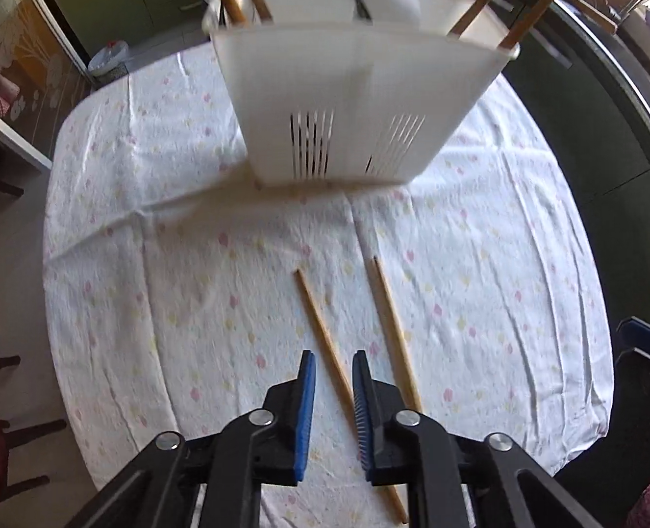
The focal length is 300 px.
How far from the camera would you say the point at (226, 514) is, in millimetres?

41 mm

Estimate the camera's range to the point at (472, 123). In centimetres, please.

27.3 cm

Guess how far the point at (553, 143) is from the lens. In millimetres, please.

295 mm

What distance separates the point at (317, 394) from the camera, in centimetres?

21.0 cm

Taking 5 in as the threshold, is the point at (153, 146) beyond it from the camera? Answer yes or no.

yes

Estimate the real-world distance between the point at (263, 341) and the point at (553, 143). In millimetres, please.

423 mm

